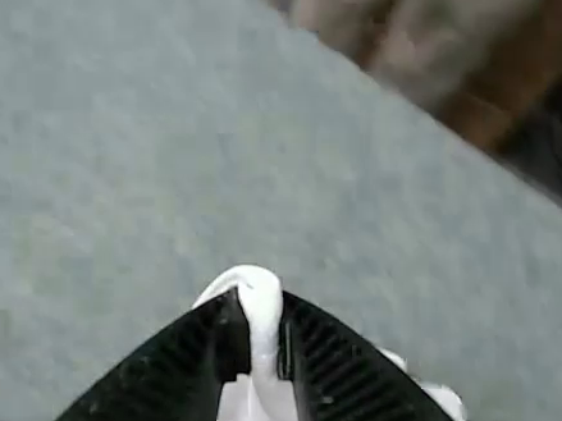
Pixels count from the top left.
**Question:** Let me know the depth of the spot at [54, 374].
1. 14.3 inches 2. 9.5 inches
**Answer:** 1.

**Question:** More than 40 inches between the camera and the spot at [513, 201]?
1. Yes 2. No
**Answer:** 2.

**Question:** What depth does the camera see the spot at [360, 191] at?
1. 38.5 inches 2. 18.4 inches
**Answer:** 2.

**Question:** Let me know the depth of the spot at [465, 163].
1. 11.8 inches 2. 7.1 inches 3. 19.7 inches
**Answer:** 3.

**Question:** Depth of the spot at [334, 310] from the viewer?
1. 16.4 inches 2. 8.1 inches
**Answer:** 1.

